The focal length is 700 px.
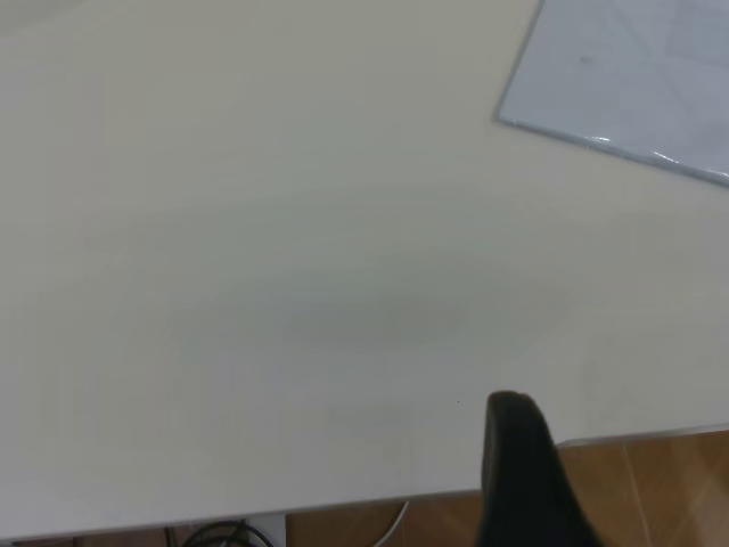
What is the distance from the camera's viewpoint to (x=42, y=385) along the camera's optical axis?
1.602 ft

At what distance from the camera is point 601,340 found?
1.607 feet

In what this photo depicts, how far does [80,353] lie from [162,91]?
0.235m

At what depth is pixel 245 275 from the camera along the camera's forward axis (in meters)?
0.519

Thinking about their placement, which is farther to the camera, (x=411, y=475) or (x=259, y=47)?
(x=259, y=47)

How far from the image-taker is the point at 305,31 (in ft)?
2.028

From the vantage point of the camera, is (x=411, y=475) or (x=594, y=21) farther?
(x=594, y=21)

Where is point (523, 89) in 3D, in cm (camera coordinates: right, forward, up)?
(12.5, 58.0, 15.9)

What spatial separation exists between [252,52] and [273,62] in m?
0.022

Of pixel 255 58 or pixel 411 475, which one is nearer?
pixel 411 475

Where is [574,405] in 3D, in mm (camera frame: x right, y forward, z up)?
(136, 472, -83)

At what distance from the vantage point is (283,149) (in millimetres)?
566

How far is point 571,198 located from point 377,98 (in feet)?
0.589

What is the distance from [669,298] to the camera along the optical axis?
50.1cm

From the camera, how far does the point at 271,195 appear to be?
548 mm

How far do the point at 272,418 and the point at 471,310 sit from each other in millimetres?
159

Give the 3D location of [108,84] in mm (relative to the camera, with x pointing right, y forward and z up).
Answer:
(-224, 599, 168)

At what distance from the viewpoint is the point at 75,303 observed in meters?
0.514

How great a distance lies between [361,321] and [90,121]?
0.952ft

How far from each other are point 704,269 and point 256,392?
332 millimetres

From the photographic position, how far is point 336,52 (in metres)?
0.607
